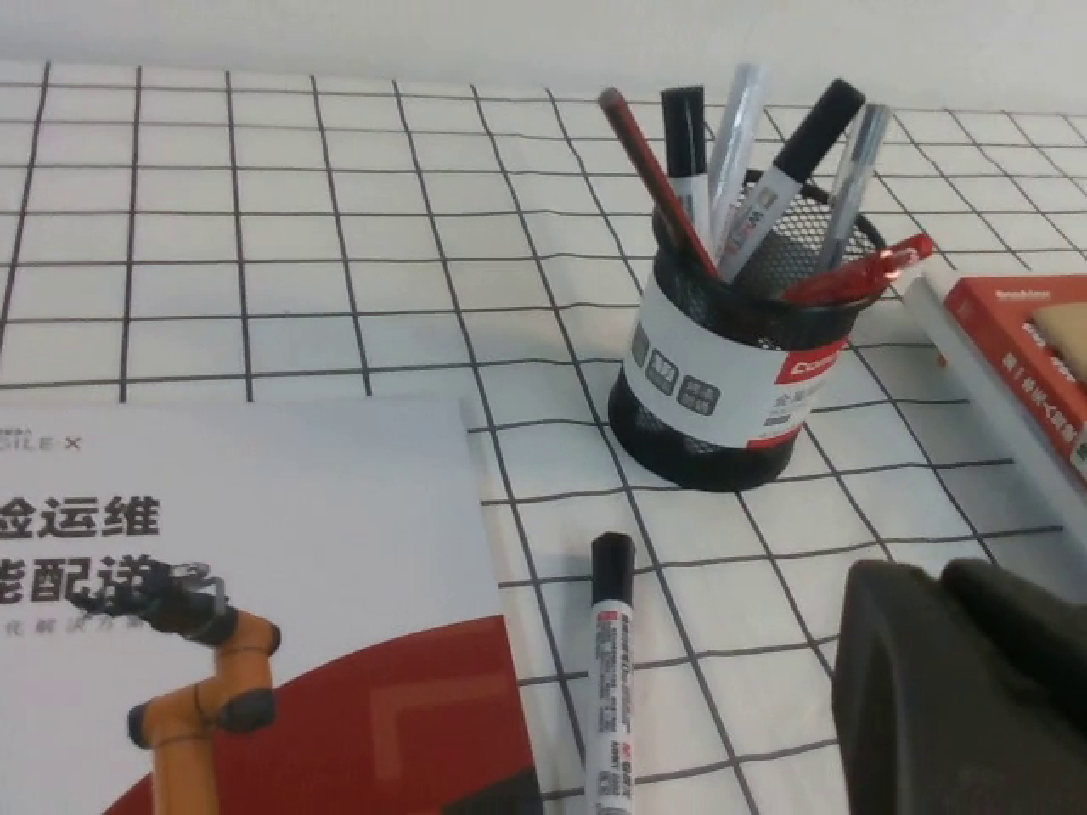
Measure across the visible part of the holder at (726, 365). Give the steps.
Actual size ~ 10.7 cm
Edges: (706, 490), (768, 236)
Apparent size = sqrt((768 - 706)**2 + (490 - 236)**2) = 261 px
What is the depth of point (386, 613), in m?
0.35
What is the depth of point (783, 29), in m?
0.67
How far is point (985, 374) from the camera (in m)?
0.46
